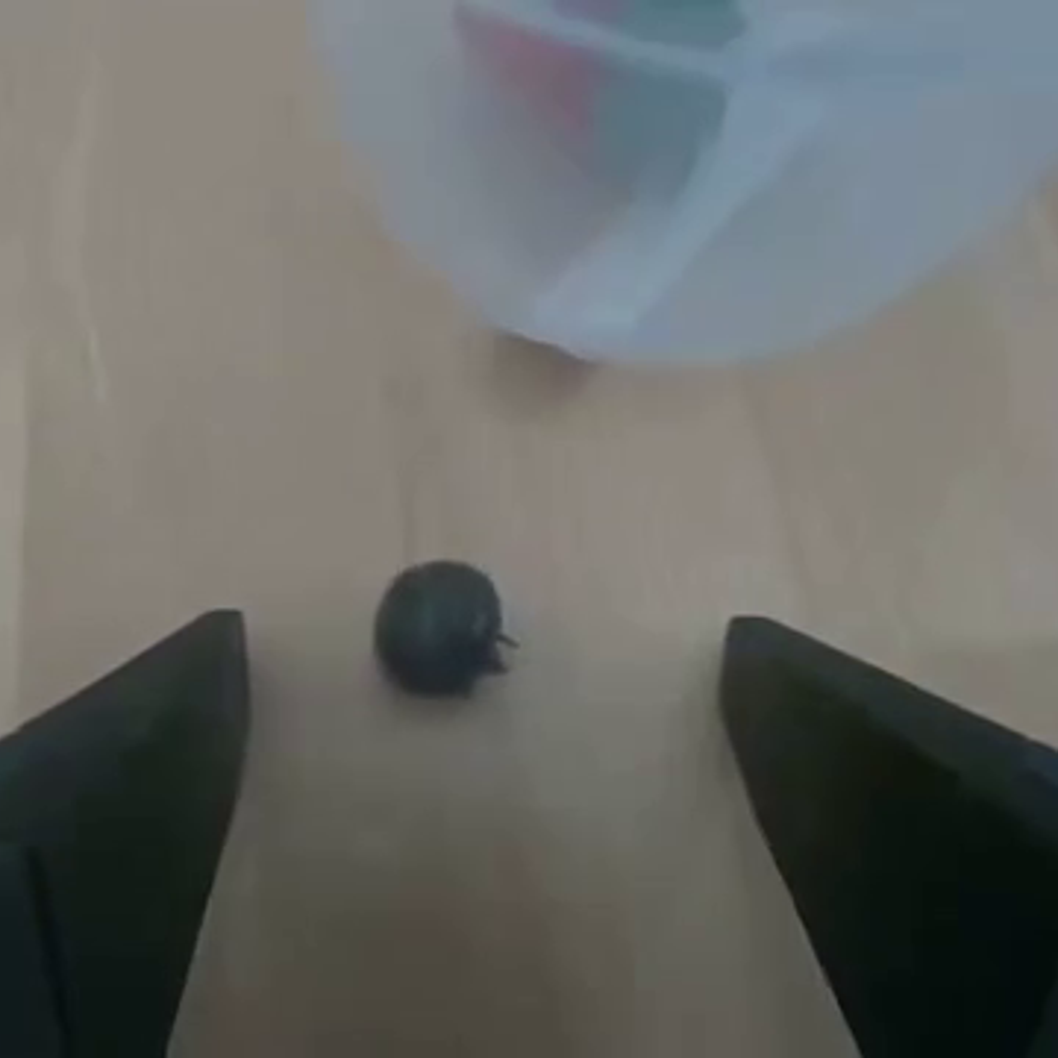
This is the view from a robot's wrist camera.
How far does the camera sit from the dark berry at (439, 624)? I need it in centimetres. 11 centimetres.
